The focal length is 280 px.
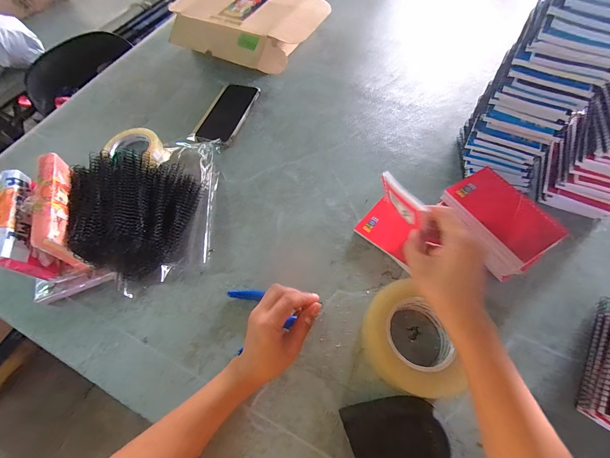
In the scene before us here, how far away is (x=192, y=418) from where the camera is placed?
1.005 ft

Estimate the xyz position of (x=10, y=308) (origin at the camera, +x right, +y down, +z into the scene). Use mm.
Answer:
(-450, 121, 432)

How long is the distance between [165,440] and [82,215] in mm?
304

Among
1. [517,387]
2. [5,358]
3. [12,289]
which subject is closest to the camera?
[517,387]

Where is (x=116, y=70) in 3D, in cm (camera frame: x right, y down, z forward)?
(-48.6, -40.7, 73.0)

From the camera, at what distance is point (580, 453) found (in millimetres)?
319

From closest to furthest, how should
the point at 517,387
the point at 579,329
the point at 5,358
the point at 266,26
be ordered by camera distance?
the point at 517,387 < the point at 579,329 < the point at 266,26 < the point at 5,358

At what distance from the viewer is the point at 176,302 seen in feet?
1.37

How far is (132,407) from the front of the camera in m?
0.36

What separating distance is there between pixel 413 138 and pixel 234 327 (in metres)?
0.47

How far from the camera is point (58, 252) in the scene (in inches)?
15.24

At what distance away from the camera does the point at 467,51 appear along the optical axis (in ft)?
2.15

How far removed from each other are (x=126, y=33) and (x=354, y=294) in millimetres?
1615

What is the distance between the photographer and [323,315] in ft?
1.30

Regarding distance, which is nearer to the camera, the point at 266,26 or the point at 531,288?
the point at 531,288

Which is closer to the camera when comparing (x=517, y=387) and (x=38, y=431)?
(x=517, y=387)

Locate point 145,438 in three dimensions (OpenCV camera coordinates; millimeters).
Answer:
(-166, 219, 296)

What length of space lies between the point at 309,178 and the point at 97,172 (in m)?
0.33

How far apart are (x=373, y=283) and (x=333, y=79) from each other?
50.2cm

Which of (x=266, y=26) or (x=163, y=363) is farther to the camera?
(x=266, y=26)

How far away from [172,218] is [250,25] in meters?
0.49

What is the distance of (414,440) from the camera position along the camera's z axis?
0.31m

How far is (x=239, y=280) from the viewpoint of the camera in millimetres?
425
